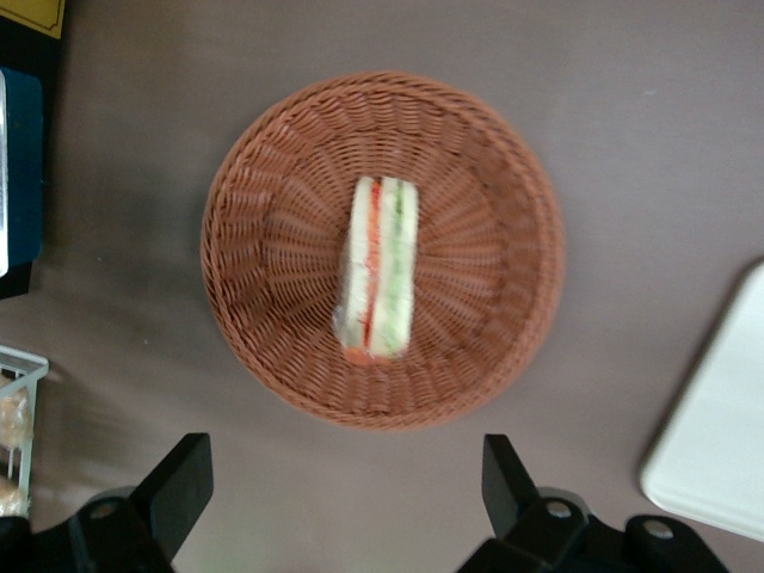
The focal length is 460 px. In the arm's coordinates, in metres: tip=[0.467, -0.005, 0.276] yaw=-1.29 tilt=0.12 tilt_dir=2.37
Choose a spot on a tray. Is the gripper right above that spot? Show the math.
Tray: pixel (716, 443)
Spot straight below the gripper: (391, 313)
Gap right in the image ≈ 0.300 m
Gap up in the image ≈ -0.152 m
Image right, in the arm's axes = (cos(yaw), sin(yaw)) = (cos(-1.29), sin(-1.29)) = (0.277, -0.961)
Image up, in the arm's axes = (-sin(yaw), cos(yaw)) = (0.961, 0.277)
Move = gap right × image right + gap up × image up = 0.300 × (0.277, -0.961) + (-0.152) × (0.961, 0.277) = (-0.063, -0.330) m
Target = tip + move = (0.467, -0.005) + (-0.063, -0.330) = (0.404, -0.335) m
Length of the move = √((-0.063)² + (-0.330)²) = 0.336 m
Lined up (within 0.02 m)? 0.336 ≥ 0.02, so no
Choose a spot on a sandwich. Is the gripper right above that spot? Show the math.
Sandwich: pixel (379, 269)
Spot straight below the gripper: (391, 313)
Gap right in the image ≈ -0.011 m
Gap up in the image ≈ 0.028 m
Image right, in the arm's axes = (cos(yaw), sin(yaw)) = (cos(-1.29), sin(-1.29)) = (0.277, -0.961)
Image up, in the arm's axes = (-sin(yaw), cos(yaw)) = (0.961, 0.277)
Move = gap right × image right + gap up × image up = -0.011 × (0.277, -0.961) + 0.028 × (0.961, 0.277) = (0.024, 0.018) m
Target = tip + move = (0.467, -0.005) + (0.024, 0.018) = (0.491, 0.013) m
Length of the move = √(0.024² + 0.018²) = 0.030 m
Lined up (within 0.02 m)? 0.030 ≥ 0.02, so no
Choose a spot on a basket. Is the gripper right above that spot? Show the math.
Basket: pixel (264, 239)
Spot straight below the gripper: (391, 313)
Gap right in the image ≈ -0.125 m
Gap up in the image ≈ 0.041 m
Image right, in the arm's axes = (cos(yaw), sin(yaw)) = (cos(-1.29), sin(-1.29)) = (0.277, -0.961)
Image up, in the arm's axes = (-sin(yaw), cos(yaw)) = (0.961, 0.277)
Move = gap right × image right + gap up × image up = -0.125 × (0.277, -0.961) + 0.041 × (0.961, 0.277) = (0.005, 0.131) m
Target = tip + move = (0.467, -0.005) + (0.005, 0.131) = (0.472, 0.126) m
Length of the move = √(0.005² + 0.131²) = 0.131 m
Lined up (within 0.02 m)? 0.131 ≥ 0.02, so no
